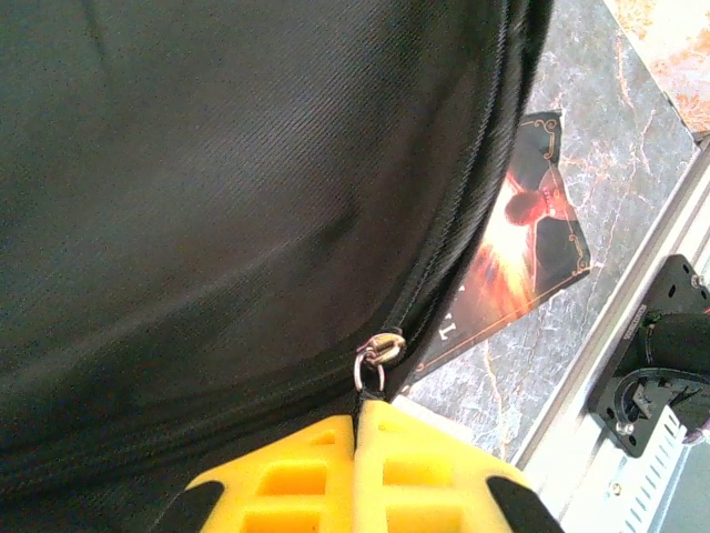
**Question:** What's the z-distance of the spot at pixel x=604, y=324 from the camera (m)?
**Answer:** Close to 0.383 m.

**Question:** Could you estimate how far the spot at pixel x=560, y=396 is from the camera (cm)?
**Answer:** I'd estimate 35.2 cm.

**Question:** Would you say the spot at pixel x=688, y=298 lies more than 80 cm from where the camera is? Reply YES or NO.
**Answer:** NO.

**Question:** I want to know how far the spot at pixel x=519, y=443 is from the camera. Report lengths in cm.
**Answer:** Depth: 32.9 cm.

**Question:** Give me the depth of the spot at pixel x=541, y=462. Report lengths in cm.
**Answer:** I'd estimate 33.3 cm.

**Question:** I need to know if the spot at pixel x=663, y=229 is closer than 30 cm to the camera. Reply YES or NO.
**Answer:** NO.

